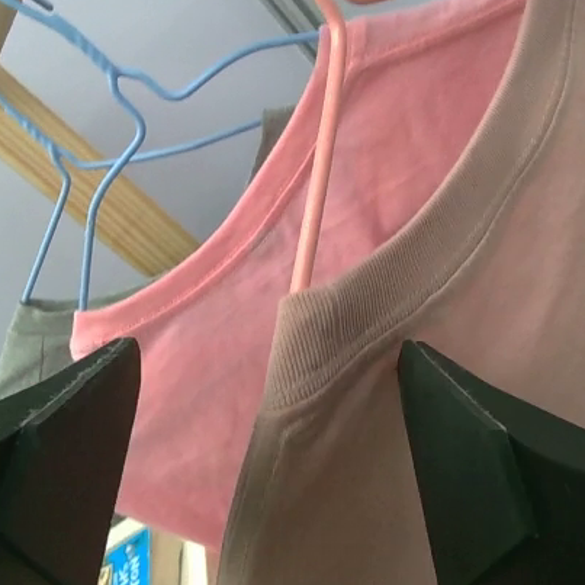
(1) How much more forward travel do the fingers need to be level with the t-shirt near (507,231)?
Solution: 3.1 centimeters forward.
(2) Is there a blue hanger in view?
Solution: Yes, there is.
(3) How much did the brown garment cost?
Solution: Can't tell from the photo.
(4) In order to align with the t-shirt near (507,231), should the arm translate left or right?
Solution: Right, that's it.
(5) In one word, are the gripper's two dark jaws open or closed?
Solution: Open
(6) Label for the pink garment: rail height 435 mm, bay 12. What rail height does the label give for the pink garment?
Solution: 435 mm
